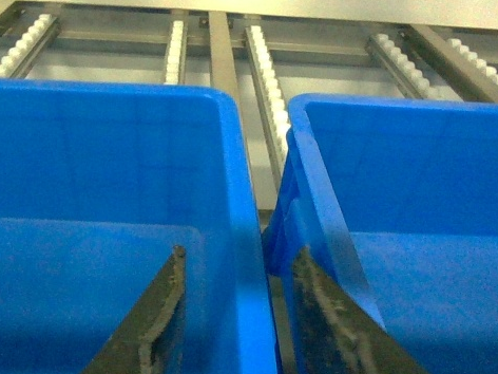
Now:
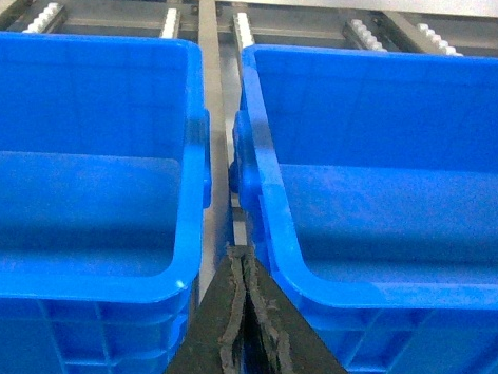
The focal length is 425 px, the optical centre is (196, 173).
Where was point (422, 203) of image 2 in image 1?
out of view
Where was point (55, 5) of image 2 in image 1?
[47, 17]
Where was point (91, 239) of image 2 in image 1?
[91, 350]
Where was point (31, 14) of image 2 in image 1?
[20, 26]
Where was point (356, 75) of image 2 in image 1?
[430, 132]
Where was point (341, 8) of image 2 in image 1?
[364, 22]
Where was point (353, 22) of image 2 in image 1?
[379, 37]
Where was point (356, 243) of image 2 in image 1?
[430, 347]
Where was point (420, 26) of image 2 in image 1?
[452, 42]
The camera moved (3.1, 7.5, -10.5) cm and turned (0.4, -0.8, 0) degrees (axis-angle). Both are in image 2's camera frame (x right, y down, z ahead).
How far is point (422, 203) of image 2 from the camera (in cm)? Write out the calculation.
Same point in image 1: out of view, so can't triangulate
Depth by eye ≈ 51.1 cm
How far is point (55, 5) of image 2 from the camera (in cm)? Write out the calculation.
Same point in image 1: (47, 17)
Lens distortion: small
Without the rotation = (47, 17) rotated by (-0.4, 0.8, 0) degrees = (54, 21)
Parallax in y = 21 - 5 = 16 px
Pixels from centre = 21 - 173 = -152 px
Depth = (focal length * move down - pixels from centre * move ahead) / parallax = (425 * 7.5 - (-152) * (-10.5)) / 16 = (3187.5 - 1596) / 16 = 1591.5 / 16 = 99.5 cm
